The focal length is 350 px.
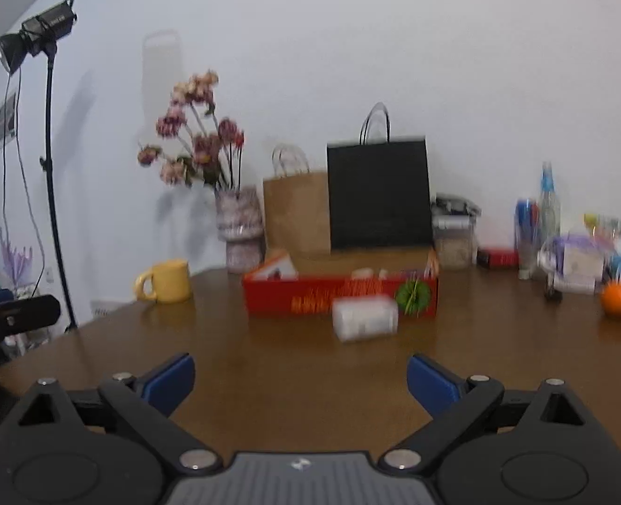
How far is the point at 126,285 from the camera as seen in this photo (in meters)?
1.304

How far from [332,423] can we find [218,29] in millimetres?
1199

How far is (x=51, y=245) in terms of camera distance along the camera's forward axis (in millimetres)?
1449

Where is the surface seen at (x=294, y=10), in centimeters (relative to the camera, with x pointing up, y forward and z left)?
(76.0, 89.9, 4.4)

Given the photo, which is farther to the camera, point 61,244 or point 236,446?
point 61,244

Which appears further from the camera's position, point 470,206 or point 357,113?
point 357,113

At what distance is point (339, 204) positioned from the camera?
870 mm

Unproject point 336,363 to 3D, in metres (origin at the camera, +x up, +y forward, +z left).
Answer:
(-0.135, 0.412, -0.033)

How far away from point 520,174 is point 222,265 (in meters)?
0.955

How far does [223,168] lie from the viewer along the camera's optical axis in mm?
980

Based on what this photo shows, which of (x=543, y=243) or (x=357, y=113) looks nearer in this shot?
(x=543, y=243)

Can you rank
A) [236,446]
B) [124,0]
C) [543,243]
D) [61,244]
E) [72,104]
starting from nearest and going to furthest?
[236,446] → [543,243] → [124,0] → [72,104] → [61,244]

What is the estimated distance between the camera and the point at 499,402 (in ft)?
0.250

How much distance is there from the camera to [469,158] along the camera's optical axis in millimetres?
847

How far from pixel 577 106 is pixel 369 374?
0.945 m

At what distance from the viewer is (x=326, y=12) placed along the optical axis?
874 mm

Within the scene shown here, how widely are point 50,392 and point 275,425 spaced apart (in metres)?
0.267

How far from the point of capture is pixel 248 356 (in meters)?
0.446

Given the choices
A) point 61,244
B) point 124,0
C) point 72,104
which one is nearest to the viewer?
point 124,0

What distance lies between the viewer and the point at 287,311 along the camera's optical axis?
22.89 inches

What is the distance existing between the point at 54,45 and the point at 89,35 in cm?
47.1

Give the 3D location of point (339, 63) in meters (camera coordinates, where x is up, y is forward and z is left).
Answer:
(0.546, 0.898, -0.087)

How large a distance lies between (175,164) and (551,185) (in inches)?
39.79
